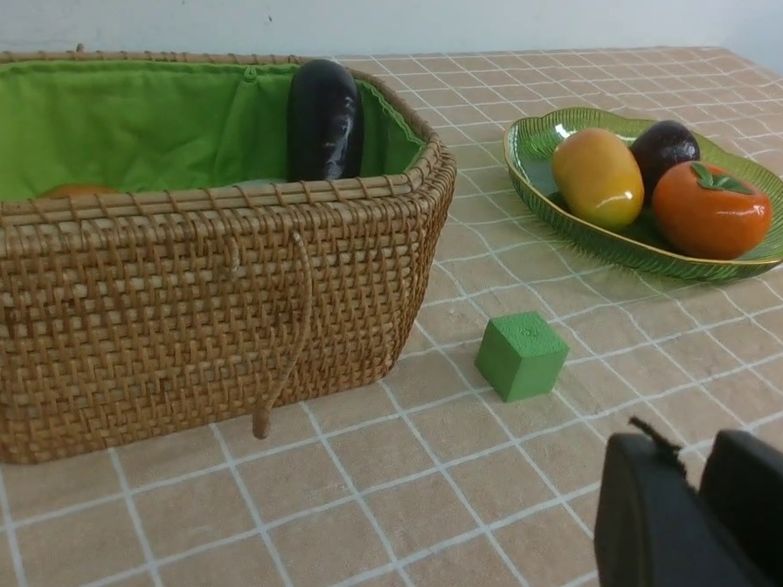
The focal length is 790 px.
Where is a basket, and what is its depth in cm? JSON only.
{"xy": [162, 297], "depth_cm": 33.1}
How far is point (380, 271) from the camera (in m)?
0.378
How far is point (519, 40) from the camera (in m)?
0.963
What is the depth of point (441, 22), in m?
0.891
